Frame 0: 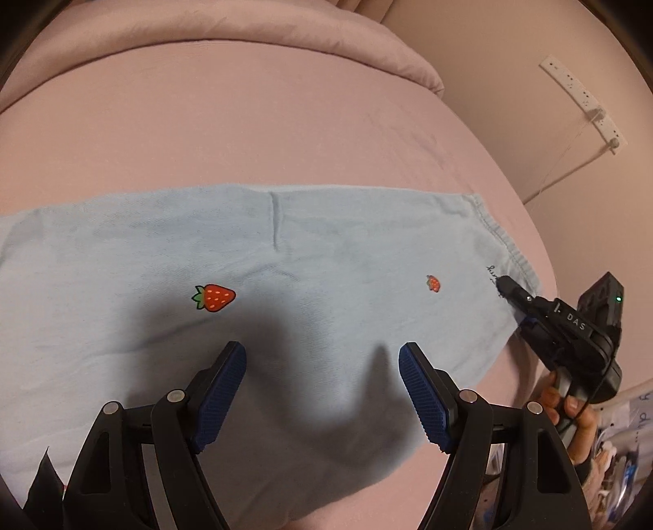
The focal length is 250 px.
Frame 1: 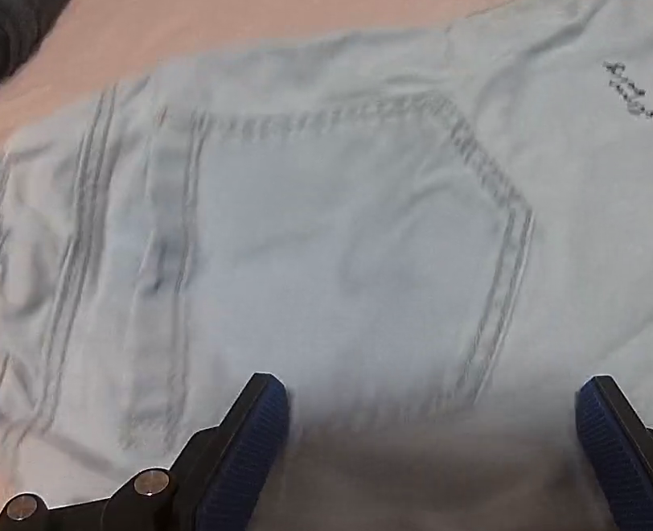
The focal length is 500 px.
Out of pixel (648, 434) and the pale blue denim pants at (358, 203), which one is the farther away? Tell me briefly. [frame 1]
Farther: the pale blue denim pants at (358, 203)
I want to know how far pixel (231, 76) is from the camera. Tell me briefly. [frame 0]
Approximately 18.4 cm.
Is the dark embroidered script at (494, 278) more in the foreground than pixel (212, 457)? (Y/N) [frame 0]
N.
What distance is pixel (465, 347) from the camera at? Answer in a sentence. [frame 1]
That's 10.2 cm.
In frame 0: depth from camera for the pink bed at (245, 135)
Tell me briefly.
Approximately 15.3 cm.
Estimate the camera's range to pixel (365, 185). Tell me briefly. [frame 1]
Maybe 13.2 cm.
